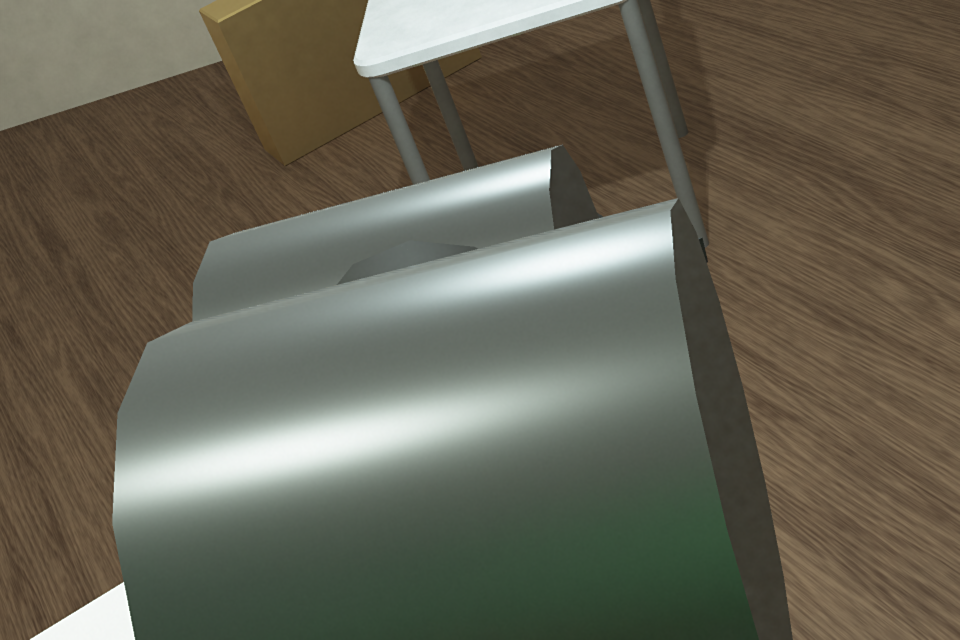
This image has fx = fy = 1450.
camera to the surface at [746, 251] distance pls approximately 2.22 m
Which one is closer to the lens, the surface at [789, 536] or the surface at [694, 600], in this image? the surface at [694, 600]
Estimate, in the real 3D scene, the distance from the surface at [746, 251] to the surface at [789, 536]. approximately 0.63 m
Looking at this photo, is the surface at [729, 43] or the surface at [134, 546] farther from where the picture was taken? the surface at [729, 43]
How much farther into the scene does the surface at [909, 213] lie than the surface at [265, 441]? approximately 1.93 m
